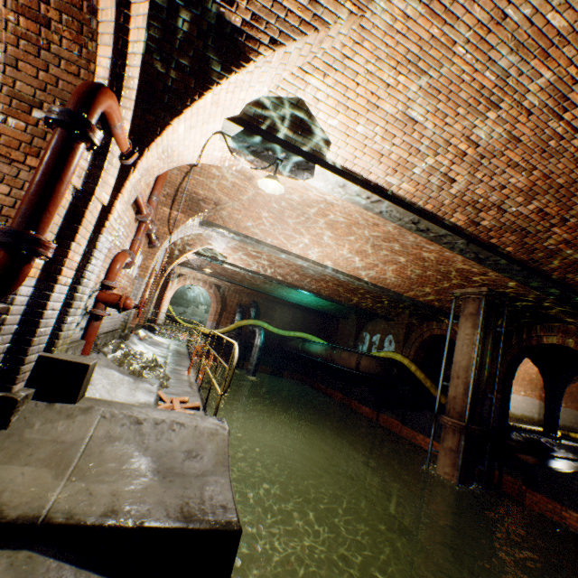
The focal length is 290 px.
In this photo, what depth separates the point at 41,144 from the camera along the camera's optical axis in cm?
272

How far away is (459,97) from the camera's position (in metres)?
3.39

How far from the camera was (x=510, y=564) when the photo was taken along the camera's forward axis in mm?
8414

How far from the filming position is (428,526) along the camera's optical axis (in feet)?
28.9

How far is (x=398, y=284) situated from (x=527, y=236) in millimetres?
5287

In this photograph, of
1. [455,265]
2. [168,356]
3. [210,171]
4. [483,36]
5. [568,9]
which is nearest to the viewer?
[568,9]

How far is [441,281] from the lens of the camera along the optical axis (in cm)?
969

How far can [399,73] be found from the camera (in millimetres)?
3281

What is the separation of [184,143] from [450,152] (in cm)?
379

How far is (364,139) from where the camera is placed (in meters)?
4.17

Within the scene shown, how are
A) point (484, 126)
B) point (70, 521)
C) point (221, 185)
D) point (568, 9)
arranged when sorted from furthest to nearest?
point (221, 185) > point (484, 126) > point (568, 9) > point (70, 521)

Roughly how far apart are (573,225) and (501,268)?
5.29 feet

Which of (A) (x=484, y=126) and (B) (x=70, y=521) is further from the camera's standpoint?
(A) (x=484, y=126)

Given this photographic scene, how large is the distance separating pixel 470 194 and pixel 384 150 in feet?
5.65

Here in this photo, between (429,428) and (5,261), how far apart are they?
1373 centimetres

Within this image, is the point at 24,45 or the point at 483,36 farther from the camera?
the point at 483,36

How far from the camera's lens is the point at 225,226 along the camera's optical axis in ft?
29.5

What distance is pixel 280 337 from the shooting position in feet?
81.6

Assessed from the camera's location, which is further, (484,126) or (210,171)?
(210,171)

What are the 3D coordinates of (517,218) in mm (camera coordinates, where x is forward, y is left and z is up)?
(5059, -4007, 1241)

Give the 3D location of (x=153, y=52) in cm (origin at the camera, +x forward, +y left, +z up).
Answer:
(317, 148, 259)

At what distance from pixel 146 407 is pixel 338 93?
15.2 feet

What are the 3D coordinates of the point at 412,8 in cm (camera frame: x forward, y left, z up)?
(269, -115, 261)
